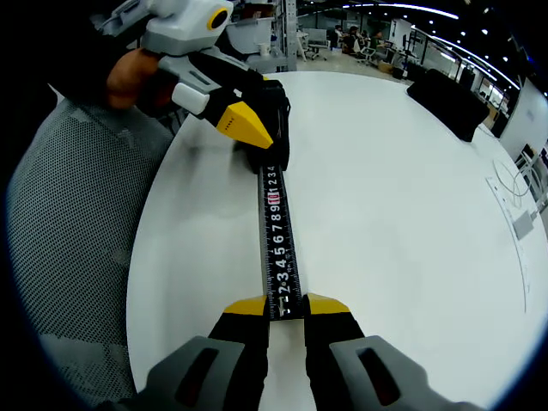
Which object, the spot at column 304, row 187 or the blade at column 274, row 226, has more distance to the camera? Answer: the spot at column 304, row 187
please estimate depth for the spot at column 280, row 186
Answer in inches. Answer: 6.6 inches
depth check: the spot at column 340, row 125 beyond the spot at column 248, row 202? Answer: yep
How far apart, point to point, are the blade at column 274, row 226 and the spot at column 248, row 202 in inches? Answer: 1.8 inches
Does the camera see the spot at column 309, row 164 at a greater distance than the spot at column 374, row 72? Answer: nope
